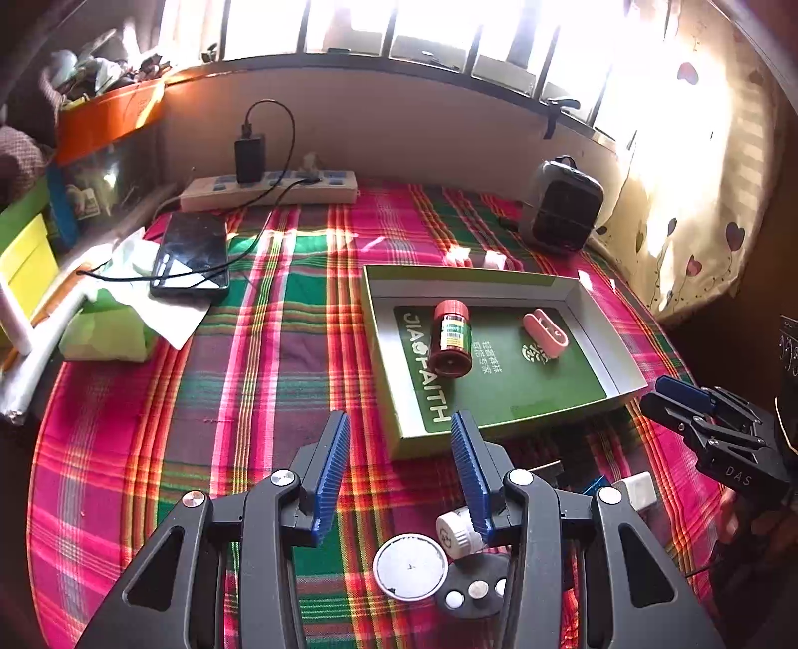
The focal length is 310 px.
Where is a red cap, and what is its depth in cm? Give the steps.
Location: (451, 309)
Edges: (434, 309), (467, 309)
Span in pixels = 467 − 434 = 33 px
Physical span ≈ 2.6 cm
Distance from the camera = focal length × physical span ÷ span in pixels = 310 × 2.6 ÷ 33 = 24.4 cm
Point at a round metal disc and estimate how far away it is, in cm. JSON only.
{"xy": [410, 567], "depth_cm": 11.1}
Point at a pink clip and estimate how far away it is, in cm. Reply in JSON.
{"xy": [545, 336], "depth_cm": 25.5}
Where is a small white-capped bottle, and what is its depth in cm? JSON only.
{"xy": [457, 532], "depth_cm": 13.0}
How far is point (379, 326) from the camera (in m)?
0.245
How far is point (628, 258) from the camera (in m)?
0.516
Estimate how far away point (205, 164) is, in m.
0.402
